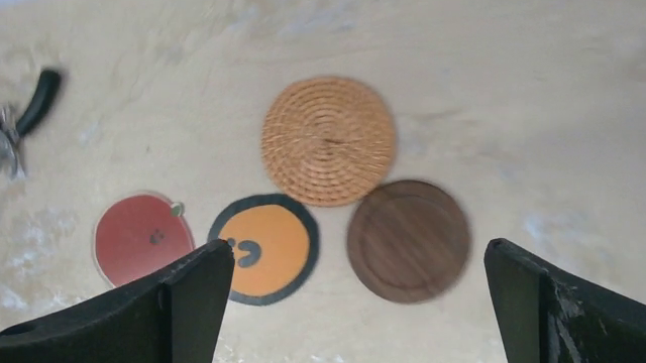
1. Starting from the tan woven coaster at <329, 136>, which way in the image do you go to reach the dark brown coaster at <410, 235>: up or down?
1. up
2. down
2
2. Based on the image, is the dark brown coaster at <410, 235> more than 12 cm across?
1. Yes
2. No
2
3. From this view, does the tan woven coaster at <329, 136> appear wider than 14 cm?
1. No
2. Yes
1
